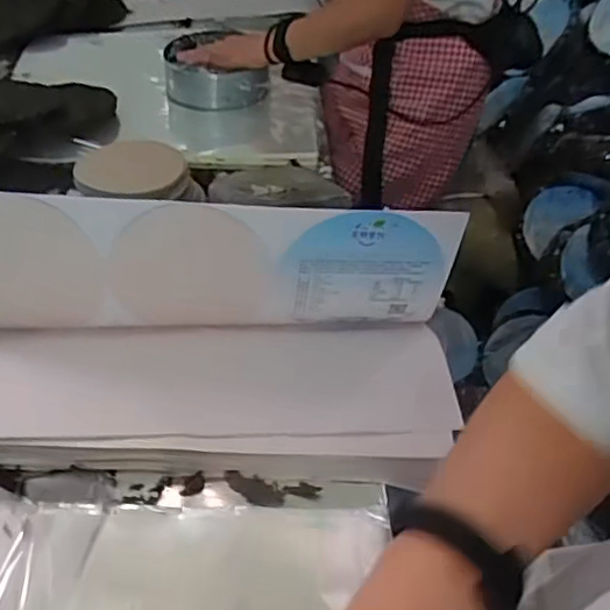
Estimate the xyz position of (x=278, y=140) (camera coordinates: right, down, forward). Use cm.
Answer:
(-4.7, -25.0, 109.5)

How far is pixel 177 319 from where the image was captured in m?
0.696

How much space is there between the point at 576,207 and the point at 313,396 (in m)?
0.792

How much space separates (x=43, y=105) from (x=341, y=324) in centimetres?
66.0

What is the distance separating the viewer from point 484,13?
3.542 ft

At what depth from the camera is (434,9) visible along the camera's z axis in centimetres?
106.0

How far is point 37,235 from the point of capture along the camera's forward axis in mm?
624

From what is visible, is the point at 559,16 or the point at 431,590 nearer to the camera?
the point at 431,590

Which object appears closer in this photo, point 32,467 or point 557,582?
point 557,582

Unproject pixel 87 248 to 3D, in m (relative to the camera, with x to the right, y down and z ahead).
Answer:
(-0.208, -0.052, 0.630)

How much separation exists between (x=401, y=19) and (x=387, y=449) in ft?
2.340

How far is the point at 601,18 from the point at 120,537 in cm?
130.1

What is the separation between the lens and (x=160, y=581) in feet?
1.630

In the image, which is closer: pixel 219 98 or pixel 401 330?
pixel 401 330

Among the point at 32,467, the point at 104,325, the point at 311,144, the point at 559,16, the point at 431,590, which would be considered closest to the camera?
the point at 431,590

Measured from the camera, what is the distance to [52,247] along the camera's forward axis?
0.631 metres

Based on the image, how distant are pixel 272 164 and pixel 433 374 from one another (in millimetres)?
476

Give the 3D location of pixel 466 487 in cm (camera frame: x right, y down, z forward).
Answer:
(8.6, 10.0, 36.5)

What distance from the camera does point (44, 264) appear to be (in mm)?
644

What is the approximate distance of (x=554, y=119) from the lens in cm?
133.0

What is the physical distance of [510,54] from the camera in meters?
1.113

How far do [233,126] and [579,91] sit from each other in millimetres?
685

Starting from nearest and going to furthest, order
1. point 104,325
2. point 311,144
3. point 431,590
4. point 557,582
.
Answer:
point 431,590 → point 557,582 → point 104,325 → point 311,144
